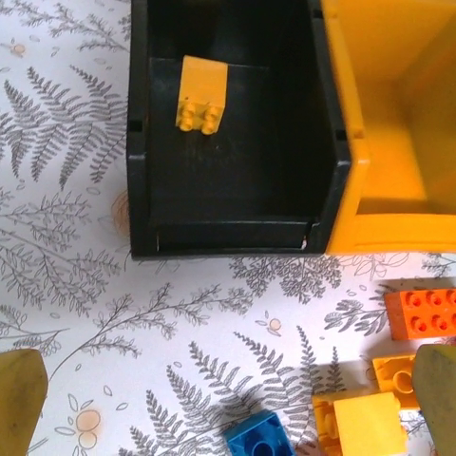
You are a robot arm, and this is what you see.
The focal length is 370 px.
### If something were placed exactly halfway between the yellow-orange lego at (202, 94) and the orange brick at (432, 313), would it appear to the right of the yellow-orange lego at (202, 94)?
Yes.

### Which way could the orange brick at (432, 313) slide in the image and risk hitting the yellow-orange lego at (202, 94), left or right?
Left.

